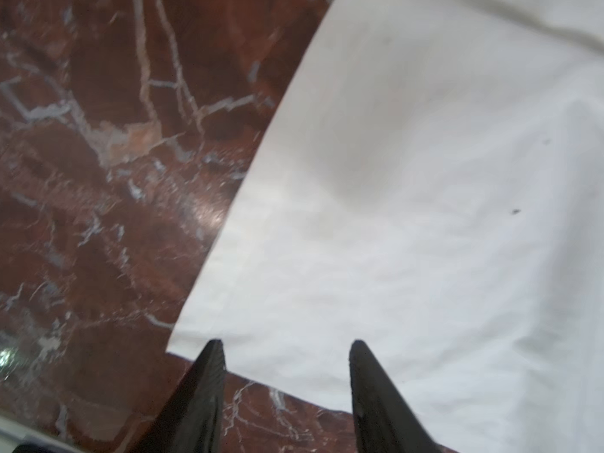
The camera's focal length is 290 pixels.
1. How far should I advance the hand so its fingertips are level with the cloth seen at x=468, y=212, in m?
0.058
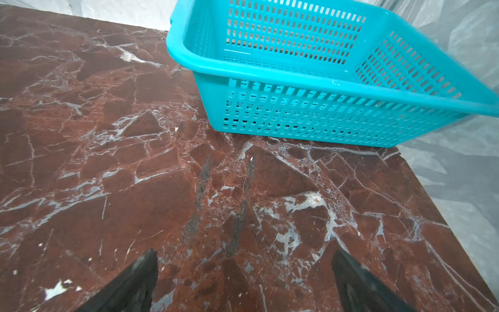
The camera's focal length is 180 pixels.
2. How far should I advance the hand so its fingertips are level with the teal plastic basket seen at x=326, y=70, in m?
0.339
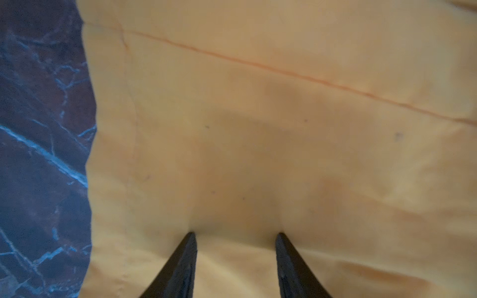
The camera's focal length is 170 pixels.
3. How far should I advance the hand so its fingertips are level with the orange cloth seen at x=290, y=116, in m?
0.018
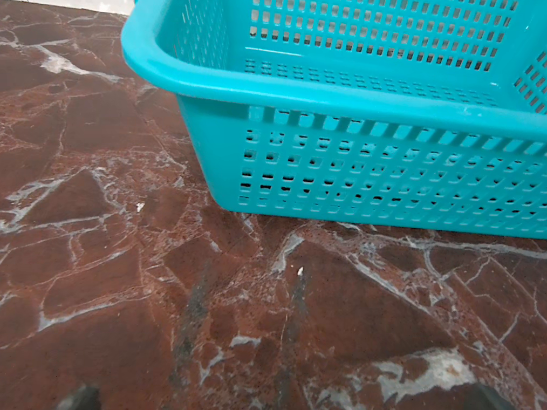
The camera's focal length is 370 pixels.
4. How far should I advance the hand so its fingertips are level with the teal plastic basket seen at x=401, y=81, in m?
0.309
